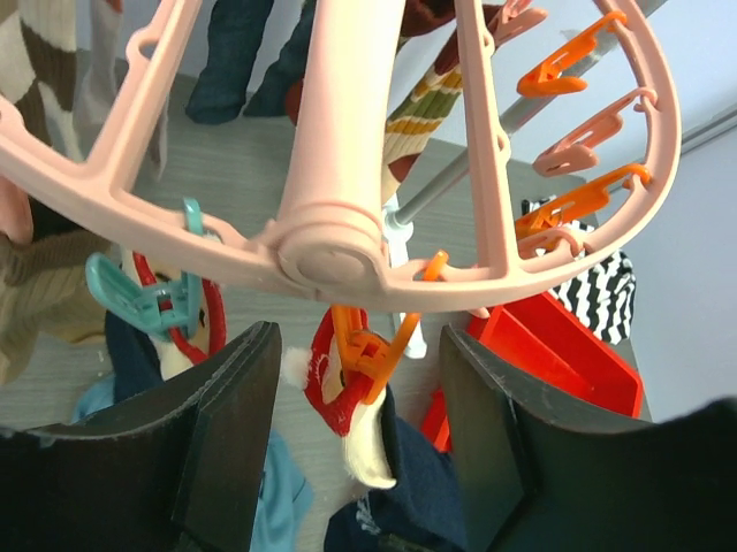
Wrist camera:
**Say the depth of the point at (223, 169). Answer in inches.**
22.3in

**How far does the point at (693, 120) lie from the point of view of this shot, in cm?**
78.4cm

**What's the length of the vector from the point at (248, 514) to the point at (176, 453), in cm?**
5.2cm

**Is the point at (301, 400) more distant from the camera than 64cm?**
No

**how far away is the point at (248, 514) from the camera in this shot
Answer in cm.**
10.9cm

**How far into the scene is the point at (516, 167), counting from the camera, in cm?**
85.1cm

